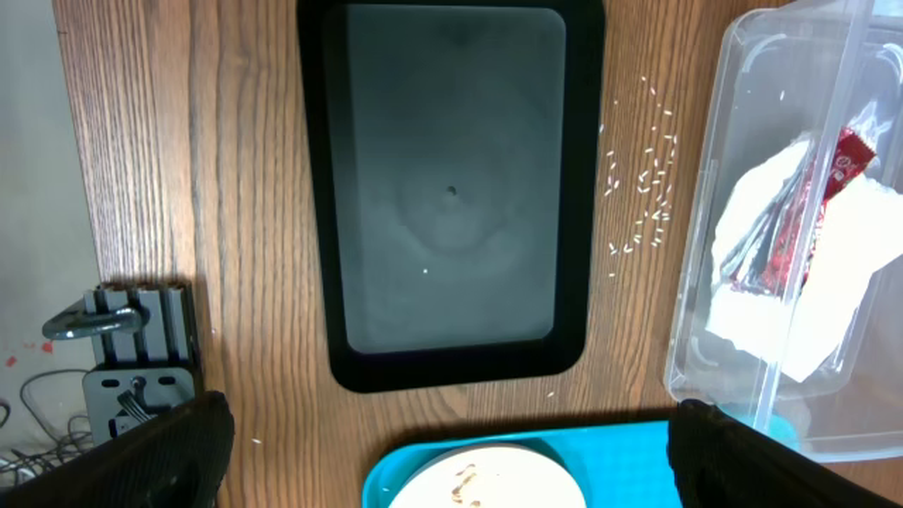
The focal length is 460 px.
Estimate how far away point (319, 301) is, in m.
0.34
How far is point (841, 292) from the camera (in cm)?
37.7
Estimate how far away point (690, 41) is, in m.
0.34
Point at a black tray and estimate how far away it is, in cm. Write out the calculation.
Pixel: (453, 85)
Opposite edges: (315, 196), (593, 196)
Apparent span = 593 - 315 = 278 px
Real span ≈ 20.6 cm
Depth = focal length × real span / apparent span = 460 × 20.6 / 278 = 34.1 cm
